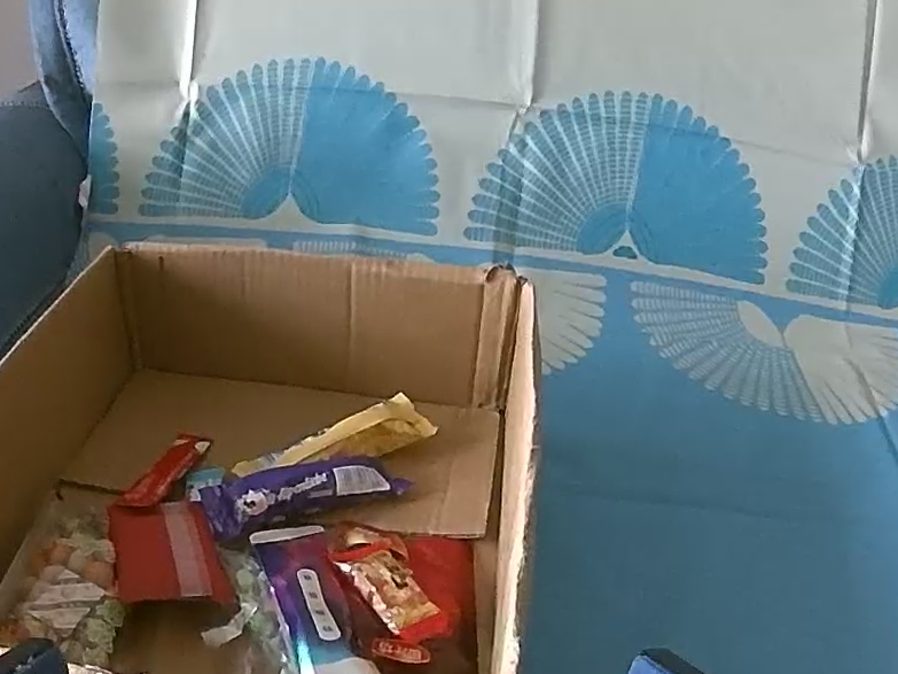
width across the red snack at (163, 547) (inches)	2.1
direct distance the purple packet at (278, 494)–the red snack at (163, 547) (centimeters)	7.3
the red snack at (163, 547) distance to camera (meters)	0.442
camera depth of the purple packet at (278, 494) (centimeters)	47.8
